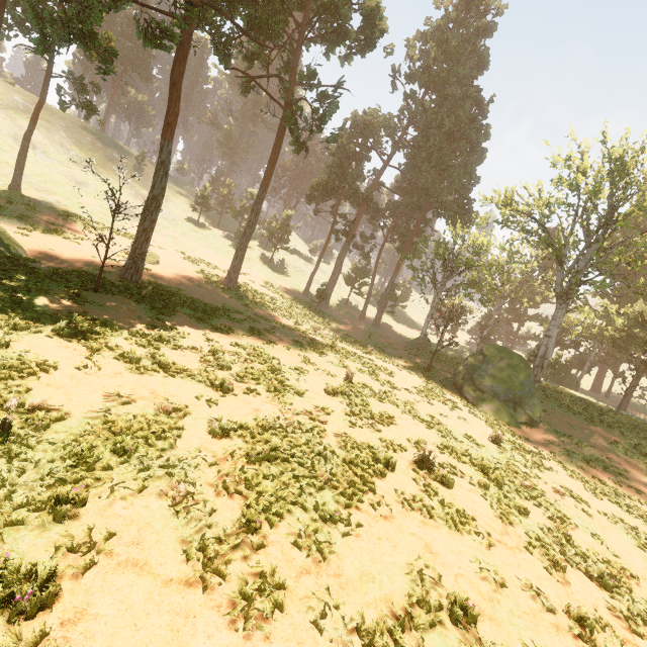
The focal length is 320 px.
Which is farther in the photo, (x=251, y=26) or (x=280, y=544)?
(x=251, y=26)

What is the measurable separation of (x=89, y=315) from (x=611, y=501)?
2495 cm

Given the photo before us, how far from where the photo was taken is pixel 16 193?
26.7 m

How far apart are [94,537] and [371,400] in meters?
12.2

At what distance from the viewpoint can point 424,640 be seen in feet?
17.5

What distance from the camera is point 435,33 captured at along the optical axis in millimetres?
38094

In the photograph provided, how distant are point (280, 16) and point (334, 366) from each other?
85.9 ft

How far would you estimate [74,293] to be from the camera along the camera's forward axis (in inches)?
564

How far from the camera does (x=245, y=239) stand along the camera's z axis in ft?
94.6

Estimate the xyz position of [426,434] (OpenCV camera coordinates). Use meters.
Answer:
(4.51, 4.86, 14.20)

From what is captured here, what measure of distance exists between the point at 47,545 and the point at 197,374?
686cm

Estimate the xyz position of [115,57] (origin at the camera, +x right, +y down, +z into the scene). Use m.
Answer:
(-11.44, -14.67, 17.81)

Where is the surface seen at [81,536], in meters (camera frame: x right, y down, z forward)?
(-3.67, 3.22, 4.90)

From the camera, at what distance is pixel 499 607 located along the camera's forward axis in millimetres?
6648

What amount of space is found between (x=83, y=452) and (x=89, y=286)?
12184 millimetres

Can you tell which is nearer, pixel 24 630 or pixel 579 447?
pixel 24 630

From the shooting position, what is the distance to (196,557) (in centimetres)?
522

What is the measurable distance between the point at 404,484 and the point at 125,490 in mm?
7321

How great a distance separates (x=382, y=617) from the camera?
216 inches

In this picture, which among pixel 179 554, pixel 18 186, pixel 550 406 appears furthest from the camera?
pixel 18 186

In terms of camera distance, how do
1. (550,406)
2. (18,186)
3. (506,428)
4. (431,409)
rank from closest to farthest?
1. (431,409)
2. (506,428)
3. (550,406)
4. (18,186)

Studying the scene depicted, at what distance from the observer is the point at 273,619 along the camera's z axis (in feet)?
15.8
